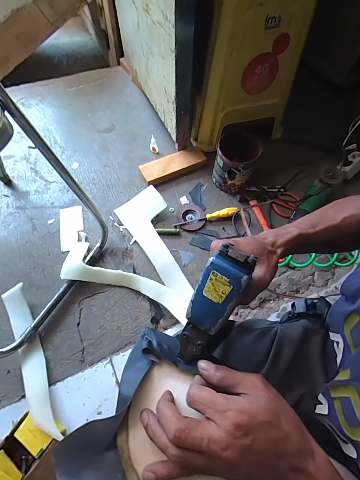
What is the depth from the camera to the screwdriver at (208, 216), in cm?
83.6
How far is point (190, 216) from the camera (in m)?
0.849
